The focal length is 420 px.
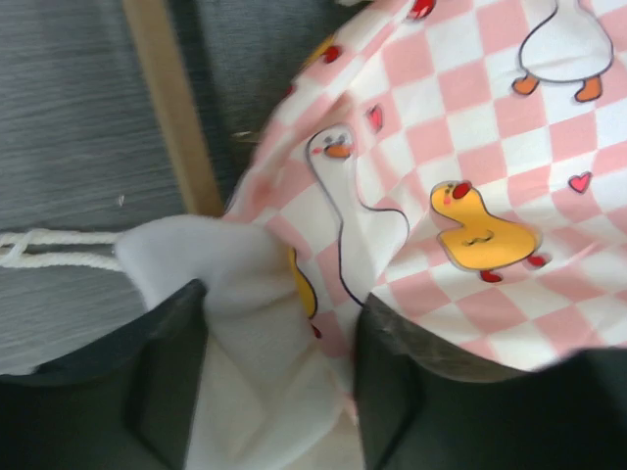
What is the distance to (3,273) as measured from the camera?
0.199 m

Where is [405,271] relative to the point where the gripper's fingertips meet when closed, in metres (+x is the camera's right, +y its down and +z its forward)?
(0.054, -0.003, 0.042)

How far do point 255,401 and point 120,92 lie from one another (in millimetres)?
165

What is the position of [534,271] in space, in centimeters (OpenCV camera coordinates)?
(9.7, 1.6, 19.3)

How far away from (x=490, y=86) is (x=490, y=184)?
1.70 inches

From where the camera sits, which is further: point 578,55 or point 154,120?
point 154,120

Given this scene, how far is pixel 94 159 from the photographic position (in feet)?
0.678

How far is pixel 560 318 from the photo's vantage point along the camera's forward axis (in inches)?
7.17

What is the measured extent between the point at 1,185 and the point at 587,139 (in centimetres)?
27.0

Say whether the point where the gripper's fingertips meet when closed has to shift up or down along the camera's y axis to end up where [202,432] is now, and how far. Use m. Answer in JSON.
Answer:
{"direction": "down", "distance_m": 0.042}

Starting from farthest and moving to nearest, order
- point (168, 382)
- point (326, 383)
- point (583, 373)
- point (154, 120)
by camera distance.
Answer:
point (154, 120)
point (326, 383)
point (168, 382)
point (583, 373)

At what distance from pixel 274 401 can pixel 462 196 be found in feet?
0.407

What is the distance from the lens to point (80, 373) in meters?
0.063

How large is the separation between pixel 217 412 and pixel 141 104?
15.8 centimetres

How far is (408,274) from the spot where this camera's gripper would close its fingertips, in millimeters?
69

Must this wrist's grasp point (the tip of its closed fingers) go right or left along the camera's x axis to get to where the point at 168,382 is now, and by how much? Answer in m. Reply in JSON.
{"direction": "left", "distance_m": 0.020}

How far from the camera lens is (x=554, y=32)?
0.566 feet

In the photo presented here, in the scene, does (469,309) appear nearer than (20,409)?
No

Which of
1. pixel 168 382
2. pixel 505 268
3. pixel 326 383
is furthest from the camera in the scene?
pixel 505 268

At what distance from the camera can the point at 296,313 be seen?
0.134m

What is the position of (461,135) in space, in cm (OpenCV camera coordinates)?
(6.2, -4.2, 18.3)

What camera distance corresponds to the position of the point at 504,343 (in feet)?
0.577

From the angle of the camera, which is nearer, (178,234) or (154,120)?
(178,234)

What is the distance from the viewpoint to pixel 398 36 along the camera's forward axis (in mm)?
163

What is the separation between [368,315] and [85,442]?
0.243ft

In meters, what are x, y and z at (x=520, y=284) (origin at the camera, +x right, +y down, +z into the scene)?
(0.091, 0.022, 0.192)

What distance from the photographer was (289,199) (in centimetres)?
13.4
